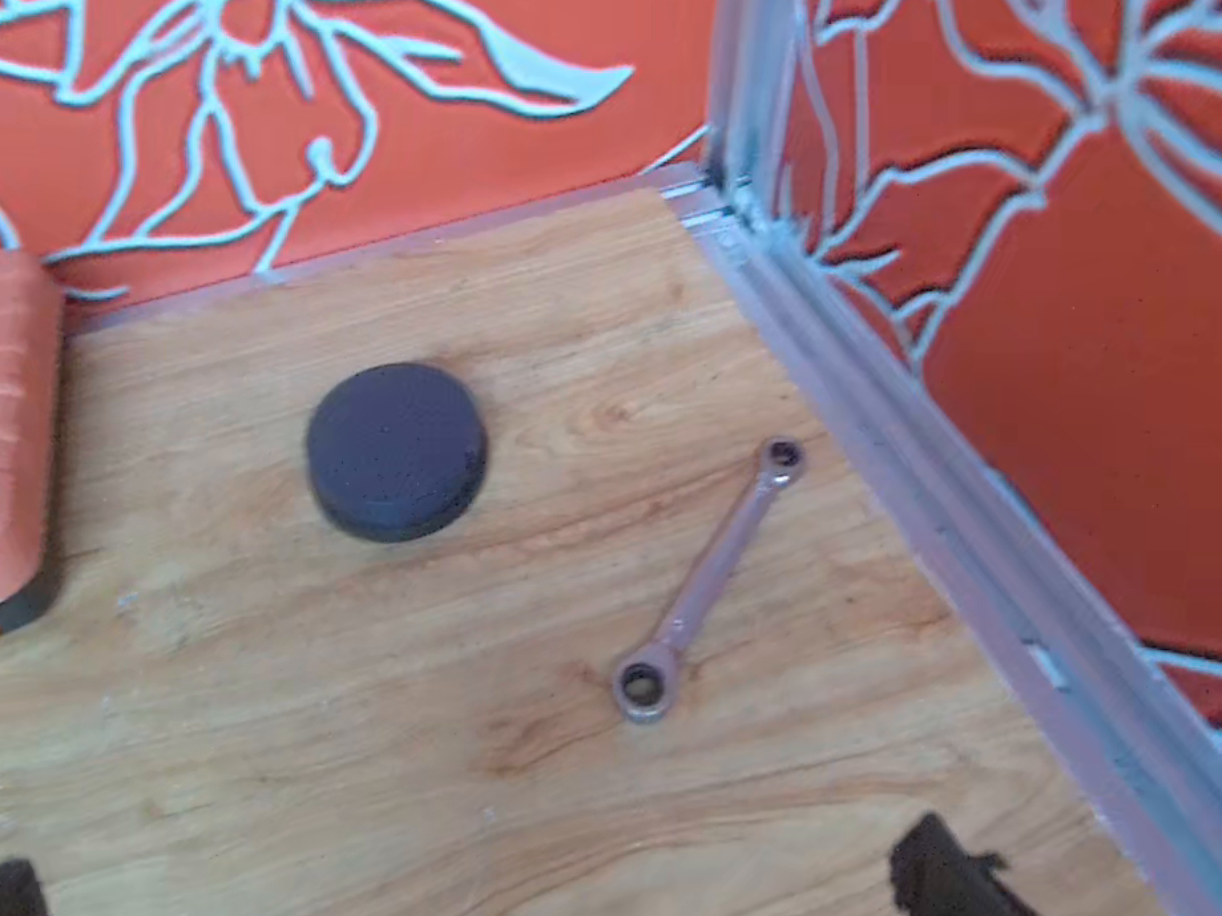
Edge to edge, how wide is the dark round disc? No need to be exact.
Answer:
approx. 78 millimeters
